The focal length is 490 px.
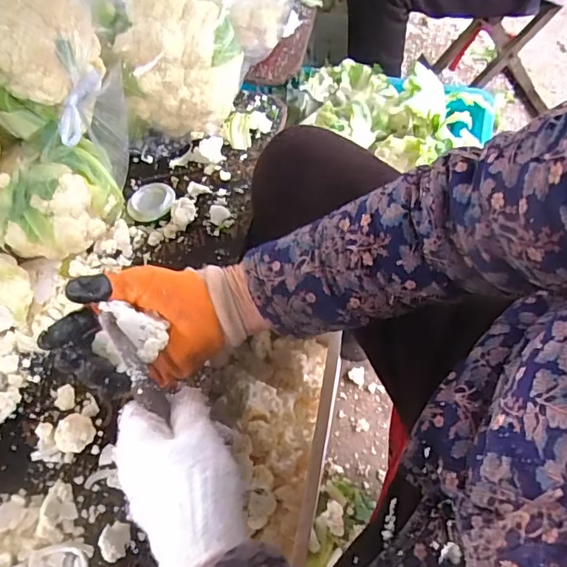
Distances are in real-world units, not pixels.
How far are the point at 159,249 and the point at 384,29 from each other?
0.681 metres

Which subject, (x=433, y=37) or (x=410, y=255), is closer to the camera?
(x=410, y=255)

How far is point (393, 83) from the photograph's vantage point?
88.5 cm

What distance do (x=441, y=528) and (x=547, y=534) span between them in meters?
0.156

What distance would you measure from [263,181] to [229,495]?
1.069 feet

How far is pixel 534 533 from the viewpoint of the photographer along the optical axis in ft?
0.658

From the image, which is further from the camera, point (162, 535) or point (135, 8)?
point (135, 8)

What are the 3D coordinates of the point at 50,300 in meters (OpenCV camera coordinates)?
(-0.265, 0.019, 0.565)

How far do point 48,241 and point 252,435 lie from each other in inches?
13.97

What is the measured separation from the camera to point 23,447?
0.495 meters

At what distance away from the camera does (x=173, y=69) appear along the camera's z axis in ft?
1.945

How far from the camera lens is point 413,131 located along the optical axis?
0.800 m

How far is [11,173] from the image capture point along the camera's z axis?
507 millimetres

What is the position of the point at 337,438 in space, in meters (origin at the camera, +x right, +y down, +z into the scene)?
(0.091, 0.262, 0.828)

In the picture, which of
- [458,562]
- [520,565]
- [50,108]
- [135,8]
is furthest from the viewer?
[135,8]

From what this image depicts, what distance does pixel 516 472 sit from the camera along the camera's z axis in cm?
23.3

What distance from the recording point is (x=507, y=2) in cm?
91.9

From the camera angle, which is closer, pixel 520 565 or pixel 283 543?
pixel 520 565

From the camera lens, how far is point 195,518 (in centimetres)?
27.8

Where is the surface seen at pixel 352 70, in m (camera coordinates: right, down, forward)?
(0.125, -0.385, 0.879)

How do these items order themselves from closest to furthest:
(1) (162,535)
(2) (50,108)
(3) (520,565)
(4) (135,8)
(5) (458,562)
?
(3) (520,565) < (1) (162,535) < (5) (458,562) < (2) (50,108) < (4) (135,8)

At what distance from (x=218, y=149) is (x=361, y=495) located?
0.572m

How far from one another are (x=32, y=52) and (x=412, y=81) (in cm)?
53.3
